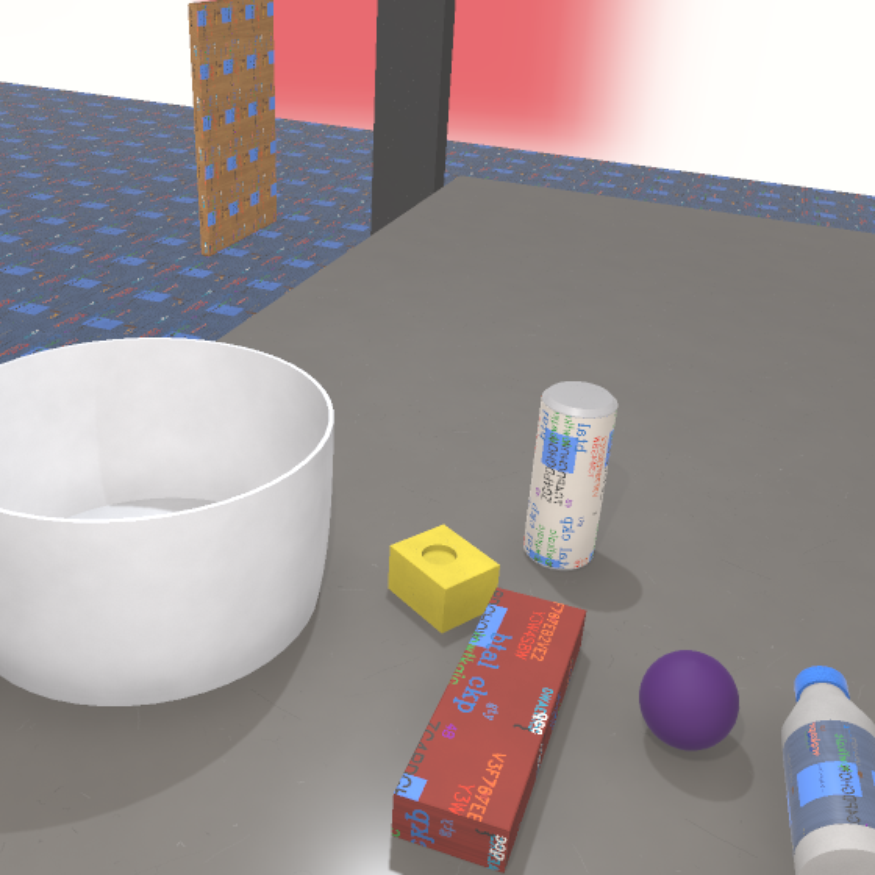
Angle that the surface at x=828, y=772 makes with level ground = 27 deg
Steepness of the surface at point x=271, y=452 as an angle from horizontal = 86 deg
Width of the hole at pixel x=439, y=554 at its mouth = 0.024 meters
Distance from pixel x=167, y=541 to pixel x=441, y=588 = 0.193 meters
